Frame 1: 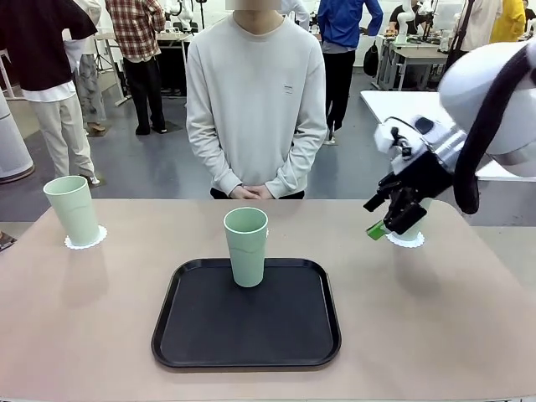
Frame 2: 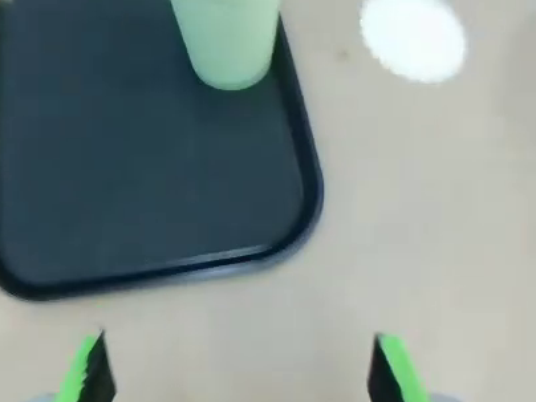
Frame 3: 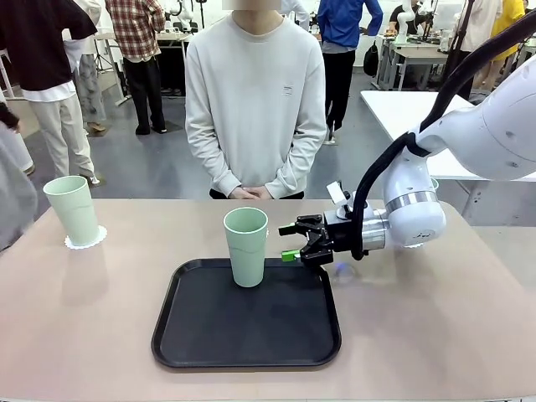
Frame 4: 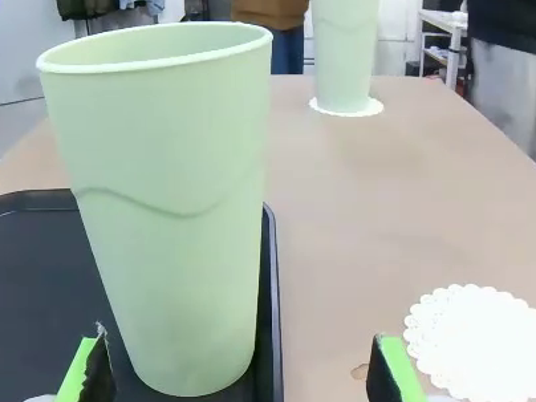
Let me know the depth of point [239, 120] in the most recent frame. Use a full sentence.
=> Looking through the camera, point [239, 120] in the most recent frame is about 15.4 cm away.
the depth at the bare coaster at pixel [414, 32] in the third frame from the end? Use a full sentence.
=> The bare coaster at pixel [414, 32] in the third frame from the end appears at a camera distance of 39.9 cm.
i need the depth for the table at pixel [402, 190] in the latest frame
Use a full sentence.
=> The estimated depth of the table at pixel [402, 190] in the latest frame from the camera is 40.8 cm.
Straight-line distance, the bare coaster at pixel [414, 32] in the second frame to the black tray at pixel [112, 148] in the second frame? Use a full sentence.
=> The distance separating the bare coaster at pixel [414, 32] in the second frame and the black tray at pixel [112, 148] in the second frame is roughly 27.6 cm.
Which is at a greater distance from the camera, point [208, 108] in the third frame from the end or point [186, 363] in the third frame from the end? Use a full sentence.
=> Of point [208, 108] in the third frame from the end and point [186, 363] in the third frame from the end, the camera is farther from point [208, 108] in the third frame from the end.
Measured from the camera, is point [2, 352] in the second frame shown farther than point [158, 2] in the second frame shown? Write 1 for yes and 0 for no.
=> 0
